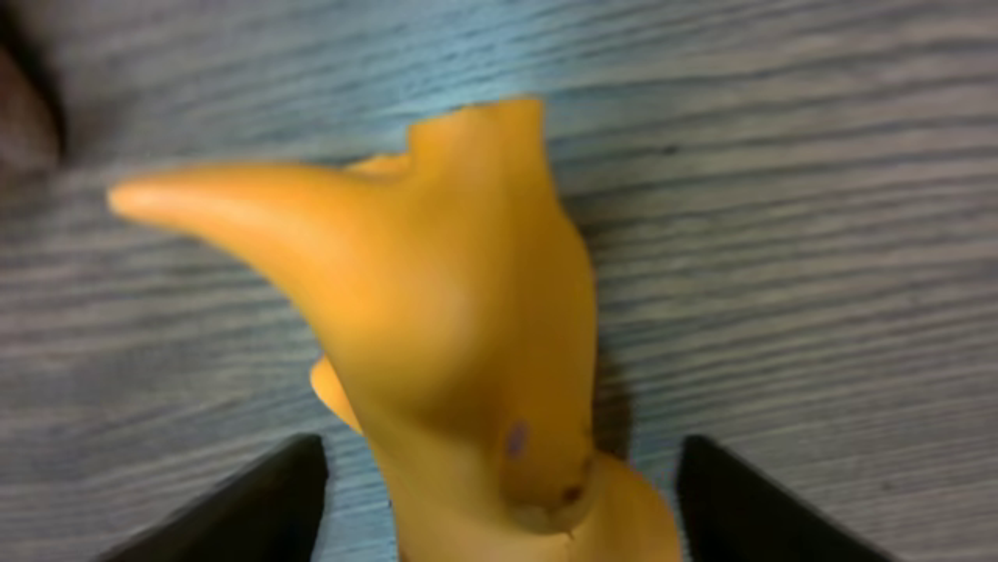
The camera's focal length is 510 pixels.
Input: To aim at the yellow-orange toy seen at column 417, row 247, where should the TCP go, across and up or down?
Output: Left by 0.5 inches, up by 1.7 inches
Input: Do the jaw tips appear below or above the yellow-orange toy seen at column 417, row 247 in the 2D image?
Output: Below
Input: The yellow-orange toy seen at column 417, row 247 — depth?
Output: About 3.2 inches
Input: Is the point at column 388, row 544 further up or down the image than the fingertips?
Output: Down
